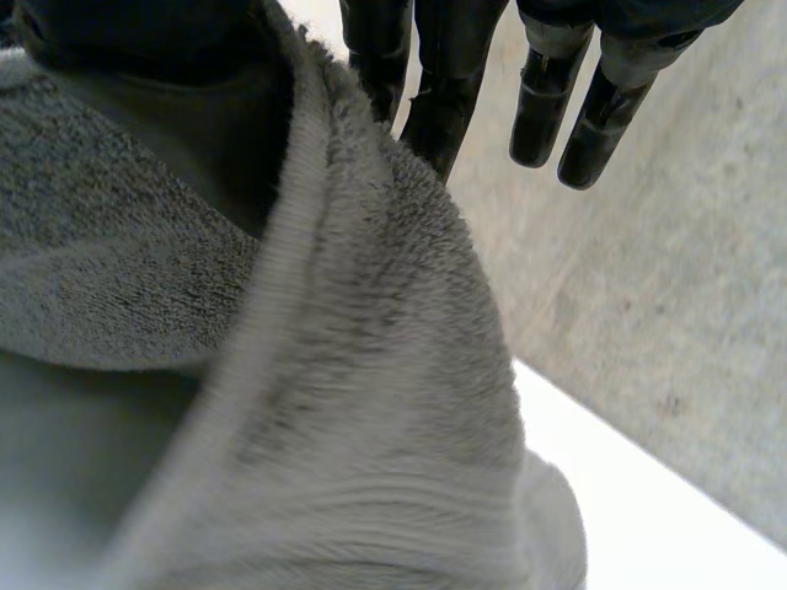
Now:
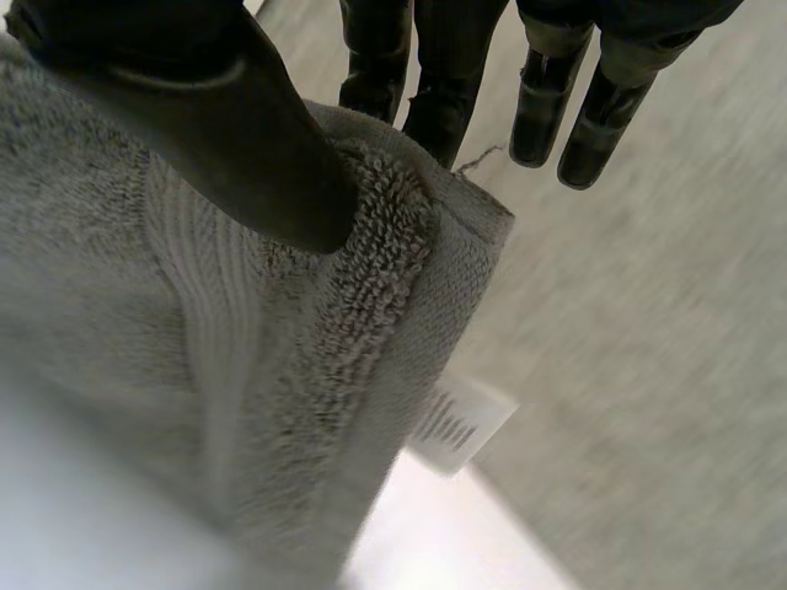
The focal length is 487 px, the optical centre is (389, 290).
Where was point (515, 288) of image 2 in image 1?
[713, 278]
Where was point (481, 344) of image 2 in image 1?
[683, 350]
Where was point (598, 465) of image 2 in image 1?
out of view
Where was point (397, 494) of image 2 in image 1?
[653, 543]
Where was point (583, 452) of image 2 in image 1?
out of view
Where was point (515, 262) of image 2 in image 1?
[706, 249]
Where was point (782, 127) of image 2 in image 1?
out of view
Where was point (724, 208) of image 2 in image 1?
out of view
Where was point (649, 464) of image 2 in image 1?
out of view
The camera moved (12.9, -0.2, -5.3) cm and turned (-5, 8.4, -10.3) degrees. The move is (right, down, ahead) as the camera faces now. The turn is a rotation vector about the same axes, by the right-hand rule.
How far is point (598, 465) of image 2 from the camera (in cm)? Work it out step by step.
Match in image 1: out of view, so can't triangulate
Depth by eye ≈ 63.4 cm
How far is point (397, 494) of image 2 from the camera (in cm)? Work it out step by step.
Match in image 1: (653, 543)
Lens distortion: small
Corrected for the turn = (653, 543) rotated by (5, -8.4, 10.3) degrees = (519, 511)
Parallax in x = 519 - 397 = 122 px
Pixels from centre = 519 - 389 = 130 px
Depth = (focal length × move right - pixels from centre × move ahead) / parallax = (487 × 12.9 - 130 × (-5.3)) / 122 = (6282.3 - (-689)) / 122 = 6971.3 / 122 = 57.1 cm
